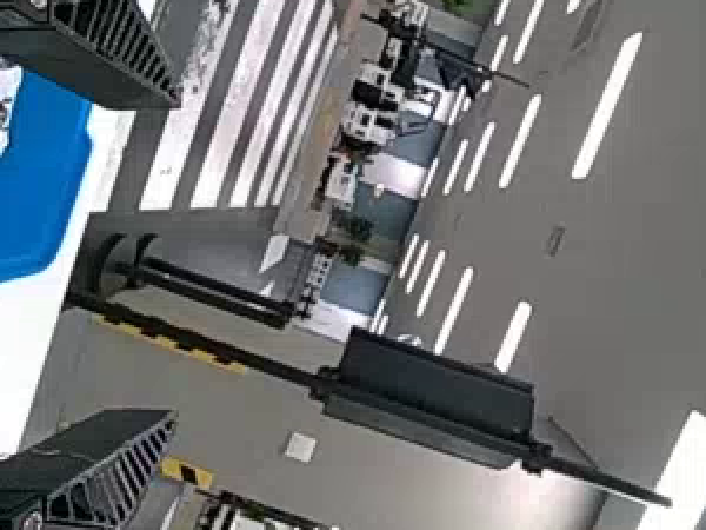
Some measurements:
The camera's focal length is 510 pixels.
**Question:** please estimate depth for the spot at pixel <615, 458>
**Answer:** 2.54 meters

**Question:** please estimate depth for the spot at pixel <525, 8>
**Answer:** 8.59 meters

**Question:** please estimate depth for the spot at pixel <497, 427>
**Answer:** 1.75 meters

**Question:** please estimate depth for the spot at pixel <662, 177>
**Answer:** 2.96 meters

**Question:** please estimate depth for the spot at pixel <669, 502>
**Answer:** 1.75 meters

**Question:** please estimate depth for the spot at pixel <161, 345>
**Answer:** 2.43 meters

**Question:** i need the depth for the spot at pixel <234, 78>
**Answer:** 3.17 meters

**Question:** Compute the norm of the vector from the spot at pixel <669, 502> to the spot at pixel <615, 458>.
**Answer:** 0.83 meters

